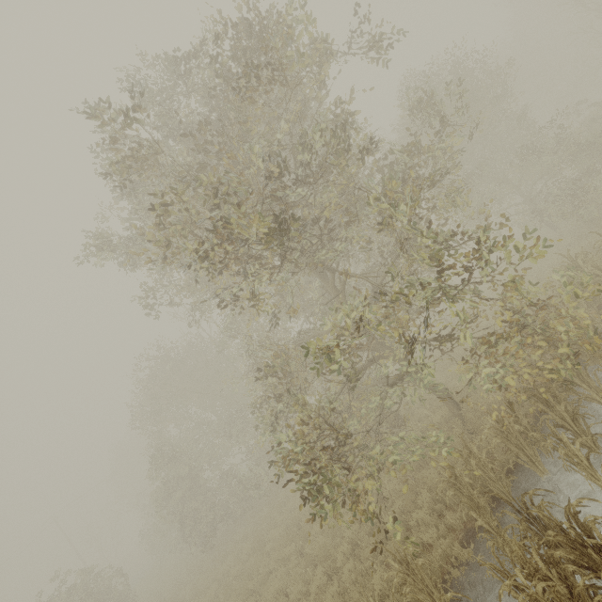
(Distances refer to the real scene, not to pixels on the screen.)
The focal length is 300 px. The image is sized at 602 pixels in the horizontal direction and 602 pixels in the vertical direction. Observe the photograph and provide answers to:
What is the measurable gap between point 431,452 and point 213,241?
580 centimetres

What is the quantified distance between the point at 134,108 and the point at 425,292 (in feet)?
19.8

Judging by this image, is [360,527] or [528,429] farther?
[360,527]

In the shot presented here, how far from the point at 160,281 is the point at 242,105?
7234 mm

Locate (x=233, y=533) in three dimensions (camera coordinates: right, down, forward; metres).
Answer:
(-3.78, 13.09, 16.92)

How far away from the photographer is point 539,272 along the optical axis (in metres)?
15.0

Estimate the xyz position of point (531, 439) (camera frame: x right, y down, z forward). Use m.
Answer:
(5.33, 3.20, 6.94)

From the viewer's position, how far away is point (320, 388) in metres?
18.5

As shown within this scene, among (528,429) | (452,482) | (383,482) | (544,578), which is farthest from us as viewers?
(383,482)

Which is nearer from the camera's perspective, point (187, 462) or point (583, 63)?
point (187, 462)

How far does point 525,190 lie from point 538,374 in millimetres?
18460

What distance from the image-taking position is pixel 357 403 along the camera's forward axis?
9.48 m

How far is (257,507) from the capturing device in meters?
18.1

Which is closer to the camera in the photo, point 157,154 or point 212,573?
point 157,154

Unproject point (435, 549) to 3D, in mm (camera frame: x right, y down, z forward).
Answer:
(2928, 5434, 6574)

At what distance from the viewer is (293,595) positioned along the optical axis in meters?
8.69

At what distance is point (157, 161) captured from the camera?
6715 millimetres

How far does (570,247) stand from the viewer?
1388cm

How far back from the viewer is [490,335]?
6180 millimetres

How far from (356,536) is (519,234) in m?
24.7

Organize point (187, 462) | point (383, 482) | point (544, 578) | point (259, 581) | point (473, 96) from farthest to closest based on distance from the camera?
1. point (187, 462)
2. point (473, 96)
3. point (259, 581)
4. point (383, 482)
5. point (544, 578)

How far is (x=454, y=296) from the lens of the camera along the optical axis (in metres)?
5.05

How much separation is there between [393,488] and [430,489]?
4.23 feet
